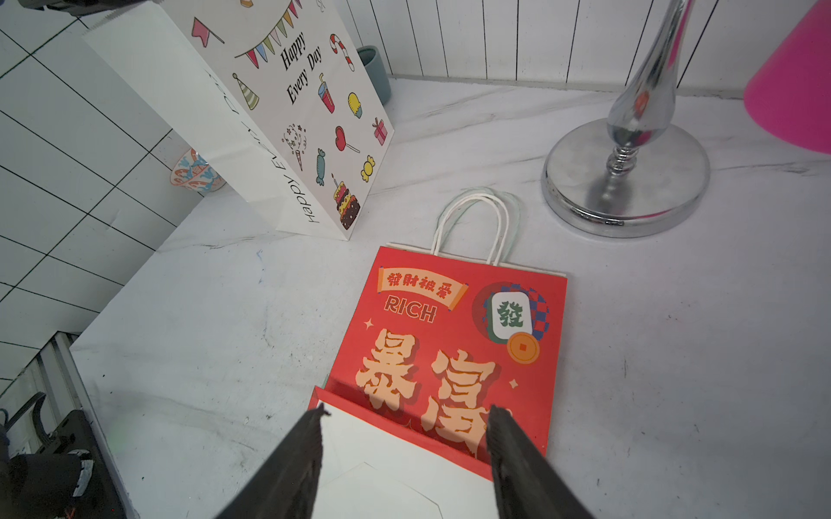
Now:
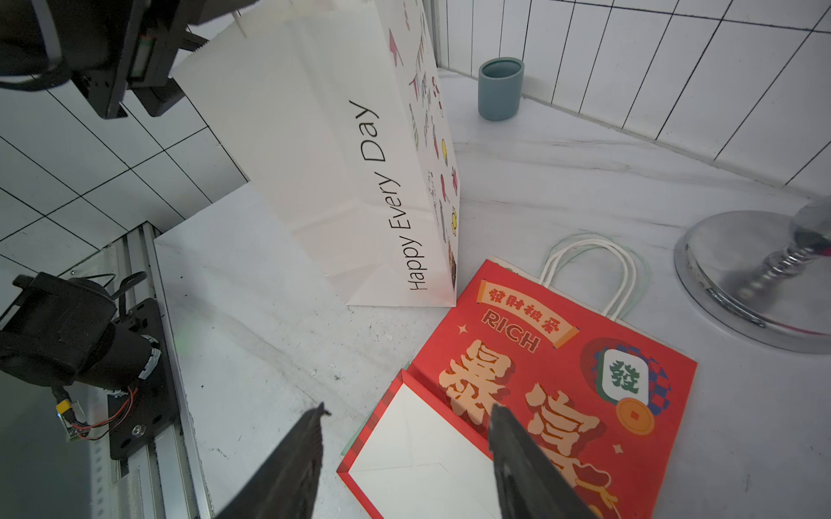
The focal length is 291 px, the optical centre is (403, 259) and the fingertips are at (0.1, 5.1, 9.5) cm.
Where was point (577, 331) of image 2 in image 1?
[466, 288]
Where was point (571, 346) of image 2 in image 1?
[463, 303]
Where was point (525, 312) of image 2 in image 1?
[420, 285]
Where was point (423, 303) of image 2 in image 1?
[334, 313]
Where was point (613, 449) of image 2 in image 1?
[510, 385]
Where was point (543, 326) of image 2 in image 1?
[438, 294]
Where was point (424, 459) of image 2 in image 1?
[353, 463]
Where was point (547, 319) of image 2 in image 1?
[440, 286]
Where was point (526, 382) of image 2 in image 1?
[430, 352]
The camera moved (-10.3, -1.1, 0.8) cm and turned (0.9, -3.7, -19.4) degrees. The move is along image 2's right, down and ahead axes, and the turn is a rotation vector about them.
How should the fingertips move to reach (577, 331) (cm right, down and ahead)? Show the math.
In image 1: (466, 288)
Lens distortion: small
Corrected for the turn = (466, 288) rotated by (-0.9, 3.7, 19.4) degrees = (471, 316)
Shift in x = 471 - 577 = -106 px
Pixels from centre = 471 - 403 = 68 px
Depth = (focal length * move right - pixels from centre * move ahead) / shift = (291 * (-10.3) - 68 * 0.8) / (-106) = (-2997.3 - 54.4) / (-106) = -3051.7 / (-106) = 28.8 cm
Right of the camera ~ 17.2 cm
Down from the camera ~ 6.7 cm
Offset = (right, down, depth) - fingertips = (17.2, 6.7, 28.8) - (0.1, 5.1, 9.5) = (17.1, 1.6, 19.3) cm
Between the fingers? no
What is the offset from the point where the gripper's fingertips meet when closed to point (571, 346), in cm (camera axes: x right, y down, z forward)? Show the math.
In image 1: (463, 303)
Lens distortion: small
Corrected for the turn = (463, 303) rotated by (-0.9, 3.7, 19.4) degrees = (463, 329)
Shift in x = 463 - 571 = -108 px
Pixels from centre = 463 - 403 = 60 px
Depth = (focal length * move right - pixels from centre * move ahead) / shift = (291 * (-10.3) - 60 * 0.8) / (-108) = (-2997.3 - 48) / (-108) = -3045.3 / (-108) = 28.2 cm
Right of the camera ~ 16.3 cm
Down from the camera ~ 7.9 cm
Offset = (right, down, depth) - fingertips = (16.3, 7.9, 28.2) - (0.1, 5.1, 9.5) = (16.2, 2.8, 18.7) cm
Between the fingers? no
